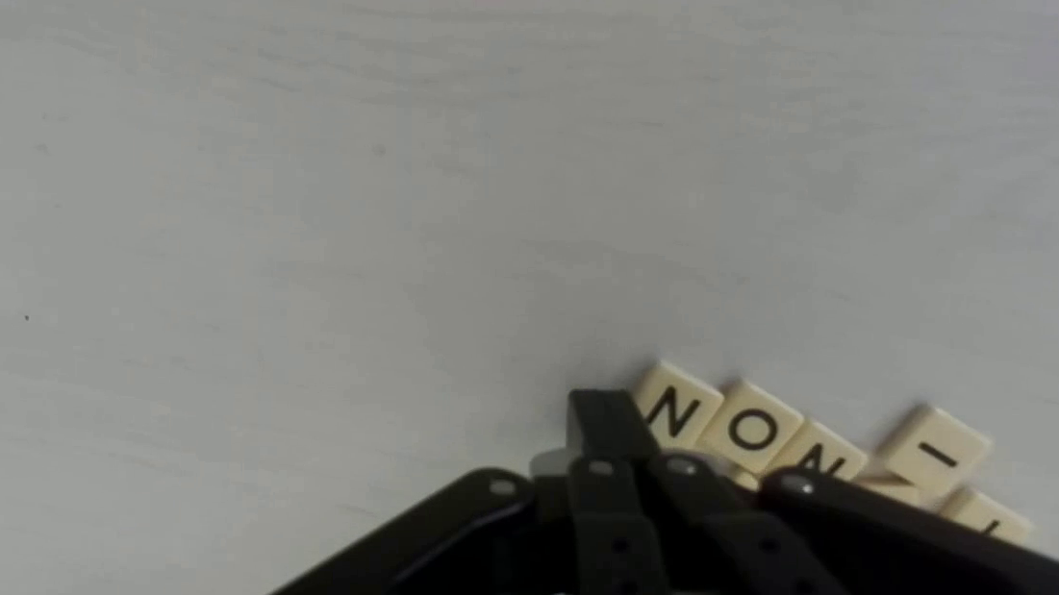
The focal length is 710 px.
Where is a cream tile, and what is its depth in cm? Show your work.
Position in the image: (753, 426)
Edges: (732, 461), (773, 396)
Apparent size = sqrt((773 - 732)^2 + (461 - 396)^2) = 77 px
True size ≈ 1.9 cm
Distance = focal length * true size / apparent size = 710 * 1.9 / 77 = 17.5 cm
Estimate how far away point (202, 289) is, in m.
0.178
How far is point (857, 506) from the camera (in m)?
0.114
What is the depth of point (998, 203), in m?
0.156
